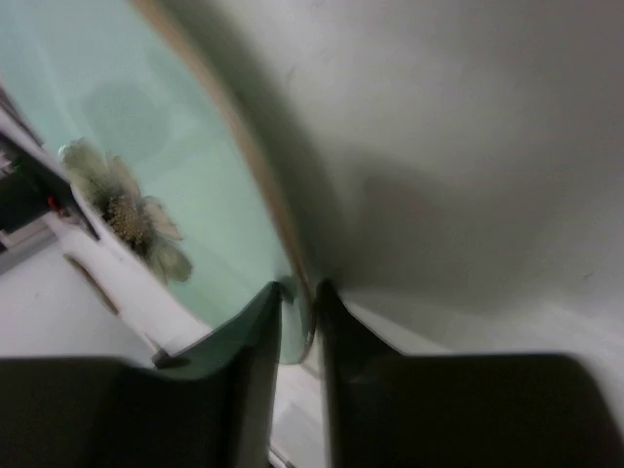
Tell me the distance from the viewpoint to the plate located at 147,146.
Approximately 16.8 cm
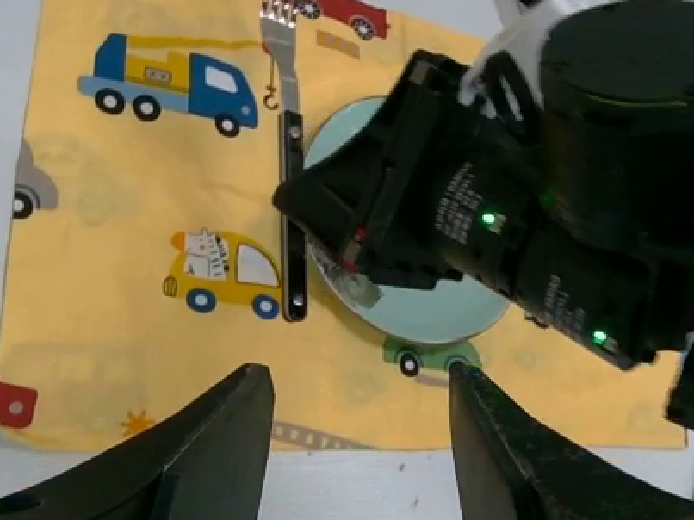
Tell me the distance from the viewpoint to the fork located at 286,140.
Approximately 49.8 cm
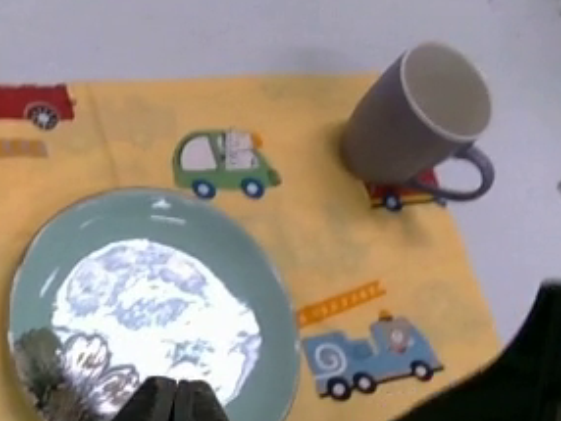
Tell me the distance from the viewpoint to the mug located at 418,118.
Approximately 55.9 cm
